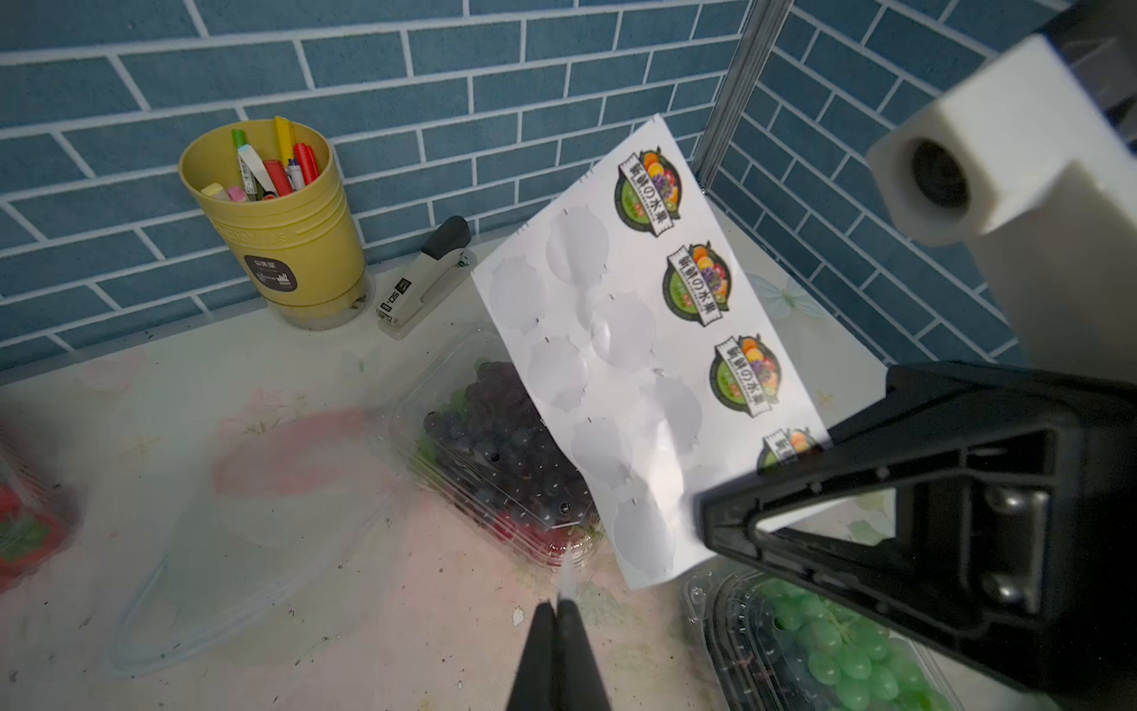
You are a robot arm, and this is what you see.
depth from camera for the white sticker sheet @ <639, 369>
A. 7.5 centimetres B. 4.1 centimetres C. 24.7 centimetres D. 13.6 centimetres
D
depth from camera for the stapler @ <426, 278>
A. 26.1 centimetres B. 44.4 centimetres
B
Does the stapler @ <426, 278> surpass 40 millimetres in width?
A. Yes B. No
A
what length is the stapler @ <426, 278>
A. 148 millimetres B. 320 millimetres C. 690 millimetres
A
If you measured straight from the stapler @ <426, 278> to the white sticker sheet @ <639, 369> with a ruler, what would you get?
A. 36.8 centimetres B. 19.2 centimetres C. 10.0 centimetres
A
